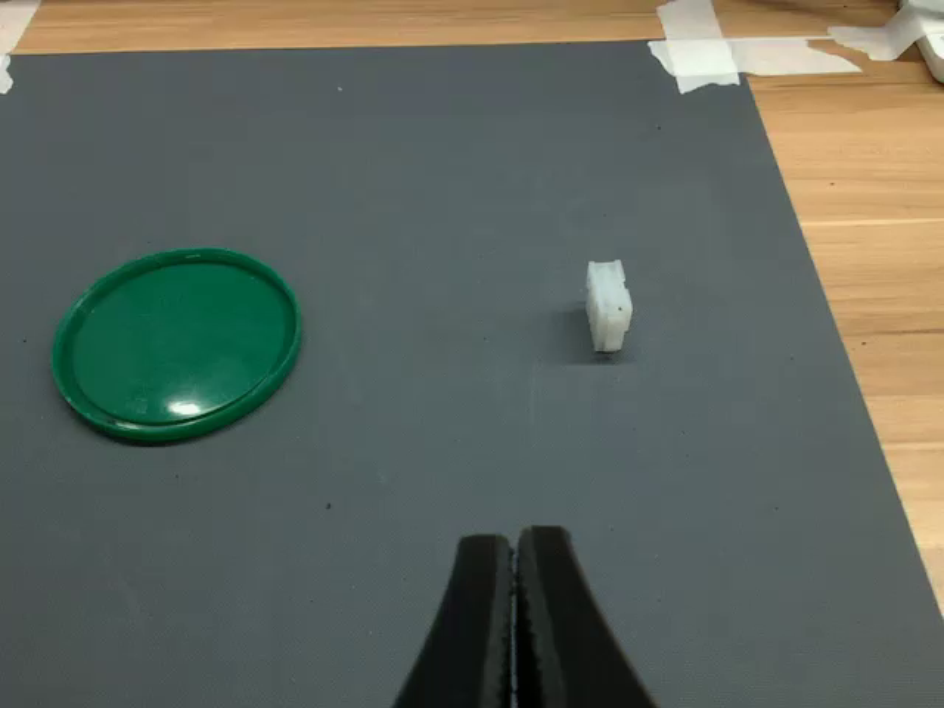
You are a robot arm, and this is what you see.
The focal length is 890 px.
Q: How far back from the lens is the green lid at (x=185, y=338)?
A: around 0.33 m
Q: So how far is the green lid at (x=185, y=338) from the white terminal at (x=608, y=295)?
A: around 0.16 m
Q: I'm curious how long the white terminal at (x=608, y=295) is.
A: around 0.03 m
